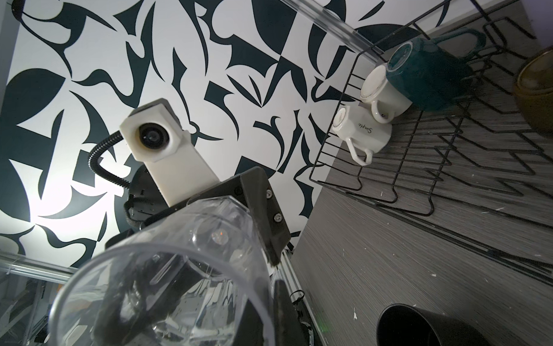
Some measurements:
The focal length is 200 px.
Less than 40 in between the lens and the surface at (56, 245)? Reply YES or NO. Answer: YES
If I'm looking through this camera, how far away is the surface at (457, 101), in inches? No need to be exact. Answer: I'd say 14 in.
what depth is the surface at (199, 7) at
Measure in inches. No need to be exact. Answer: The camera is 22 in from the surface at (199, 7).
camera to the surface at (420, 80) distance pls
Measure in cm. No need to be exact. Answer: Looks like 33 cm.
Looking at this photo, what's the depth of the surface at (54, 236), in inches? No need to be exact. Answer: Estimated at 23 in.
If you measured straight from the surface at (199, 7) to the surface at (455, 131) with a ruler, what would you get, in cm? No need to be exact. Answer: Approximately 67 cm.
